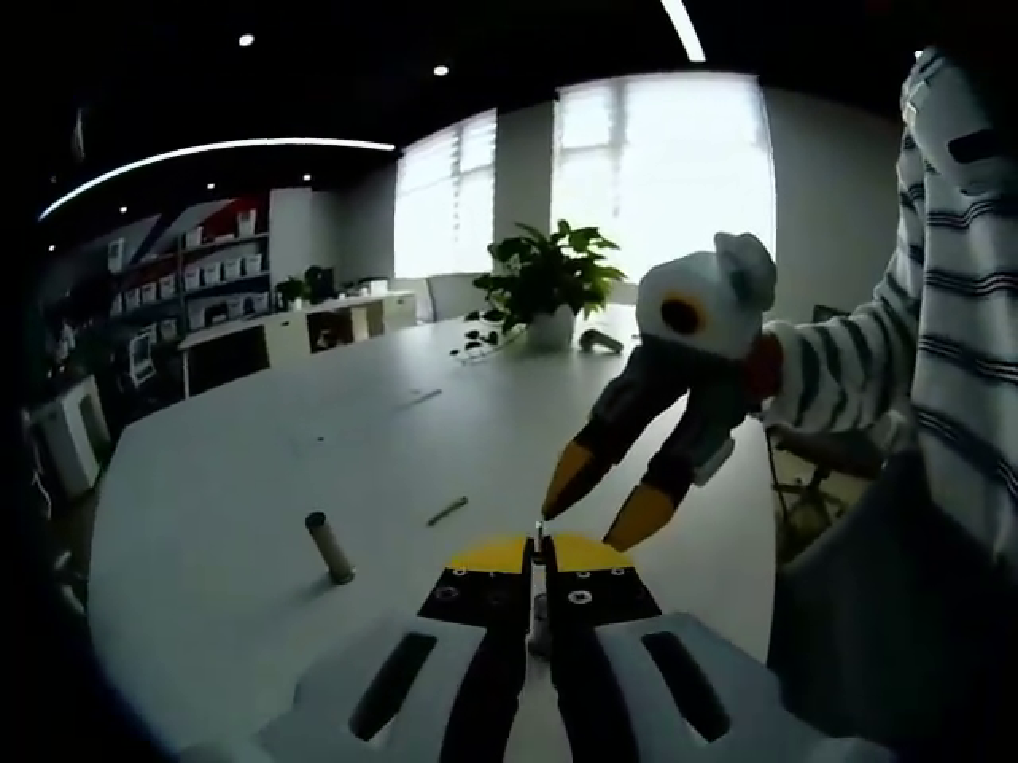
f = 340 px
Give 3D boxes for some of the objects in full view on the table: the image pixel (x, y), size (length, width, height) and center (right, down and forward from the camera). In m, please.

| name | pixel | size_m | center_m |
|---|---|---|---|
| brown cylindrical tube | [338, 565] | [0.023, 0.014, 0.065] | [-0.145, 0.135, 0.219] |

